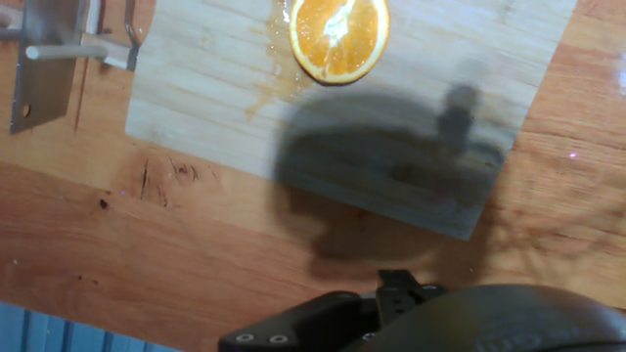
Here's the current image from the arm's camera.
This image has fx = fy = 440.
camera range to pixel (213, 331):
48 centimeters
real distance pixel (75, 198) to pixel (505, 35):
42 centimeters
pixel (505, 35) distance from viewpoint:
36 centimeters
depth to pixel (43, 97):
34 centimeters
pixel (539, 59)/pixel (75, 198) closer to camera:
Pixel (539, 59)
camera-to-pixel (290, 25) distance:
33 centimeters
